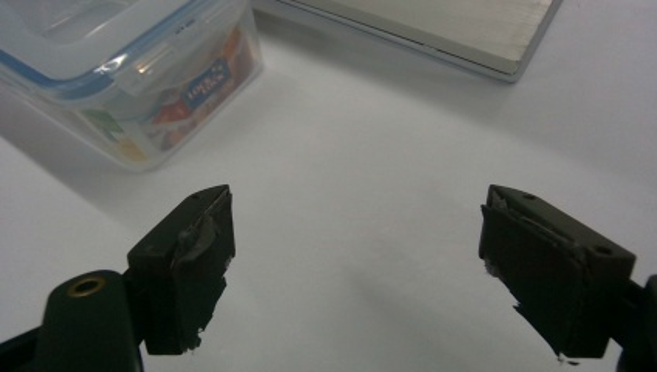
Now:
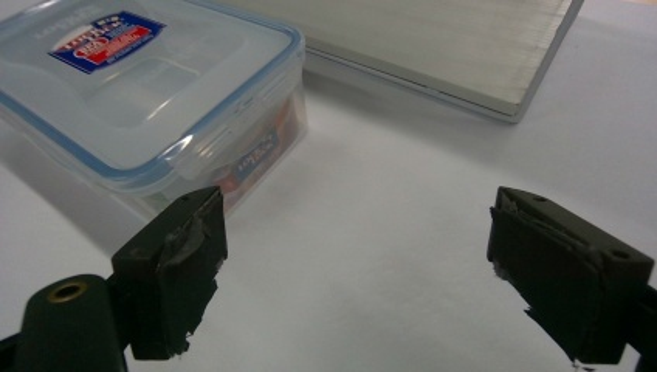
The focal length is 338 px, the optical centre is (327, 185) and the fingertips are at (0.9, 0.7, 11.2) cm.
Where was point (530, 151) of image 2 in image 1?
[528, 111]
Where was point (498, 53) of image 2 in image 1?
[498, 9]
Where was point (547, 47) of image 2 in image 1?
[549, 3]
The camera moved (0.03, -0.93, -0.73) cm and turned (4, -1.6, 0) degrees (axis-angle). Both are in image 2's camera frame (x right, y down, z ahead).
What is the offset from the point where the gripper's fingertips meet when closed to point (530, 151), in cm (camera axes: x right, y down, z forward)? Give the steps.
In image 1: (528, 111)
Lens distortion: small
With the camera's turn undone = (528, 111) rotated by (-4, 1.6, 0) degrees = (538, 134)
Shift in y = 134 − 151 = -17 px
Pixels from centre = 134 − 185 = -51 px
Depth = (focal length × move down − pixels from centre × move ahead) / shift = (338 × (-0.93) − (-51) × (-0.73)) / (-17) = (-314.34 − 37.23) / (-17) = -351.57 / (-17) = 20.7 cm
Right of the camera = (x − centre x) × depth / focal length = (530 − 327) × 20.7 / 338 = 12.4 cm
Down from the camera = (y − centre y) × depth / focal length = (151 − 185) × 20.7 / 338 = -2.1 cm
Offset = (right, down, depth) − fingertips = (12.4, -2.1, 20.7) − (0.9, 0.7, 11.2) = (11.5, -2.8, 9.5) cm
Between the fingers? no
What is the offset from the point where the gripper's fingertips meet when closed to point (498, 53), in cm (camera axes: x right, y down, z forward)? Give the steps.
In image 1: (498, 9)
Lens distortion: small
With the camera's turn undone = (498, 9) rotated by (-4, 1.6, 0) degrees = (504, 36)
Shift in y = 36 − 53 = -17 px
Pixels from centre = 36 − 185 = -149 px
Depth = (focal length × move down − pixels from centre × move ahead) / shift = (338 × (-0.93) − (-149) × (-0.73)) / (-17) = (-314.34 − 108.77) / (-17) = -423.11 / (-17) = 24.9 cm
Right of the camera = (x − centre x) × depth / focal length = (498 − 327) × 24.9 / 338 = 12.6 cm
Down from the camera = (y − centre y) × depth / focal length = (53 − 185) × 24.9 / 338 = -9.7 cm
Offset = (right, down, depth) − fingertips = (12.6, -9.7, 24.9) − (0.9, 0.7, 11.2) = (11.7, -10.4, 13.7) cm
Between the fingers? no
